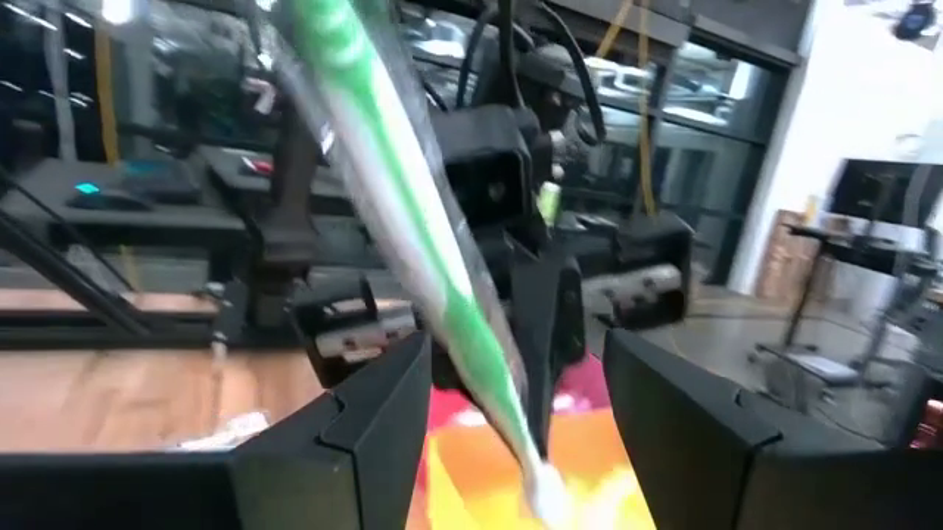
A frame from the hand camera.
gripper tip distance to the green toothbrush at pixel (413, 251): 0.04 m
